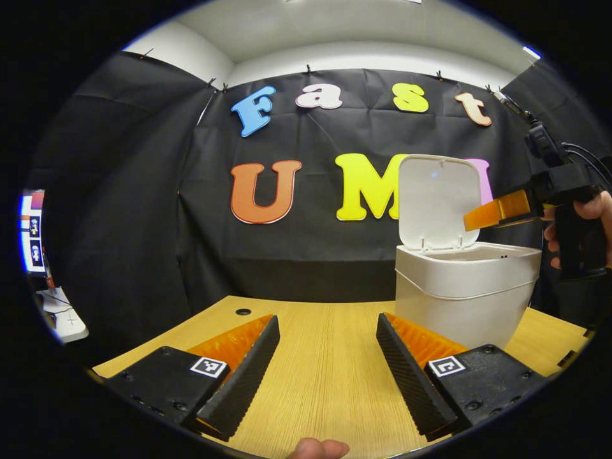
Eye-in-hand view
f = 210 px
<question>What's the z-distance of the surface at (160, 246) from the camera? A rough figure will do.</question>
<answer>25 inches</answer>
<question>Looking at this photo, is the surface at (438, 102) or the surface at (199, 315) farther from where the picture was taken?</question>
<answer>the surface at (438, 102)</answer>
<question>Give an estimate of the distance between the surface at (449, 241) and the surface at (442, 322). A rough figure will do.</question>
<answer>9 inches</answer>
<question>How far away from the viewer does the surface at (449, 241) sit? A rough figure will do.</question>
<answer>13 inches</answer>
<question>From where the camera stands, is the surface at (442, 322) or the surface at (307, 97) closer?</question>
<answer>the surface at (442, 322)</answer>
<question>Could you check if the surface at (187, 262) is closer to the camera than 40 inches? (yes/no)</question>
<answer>yes</answer>
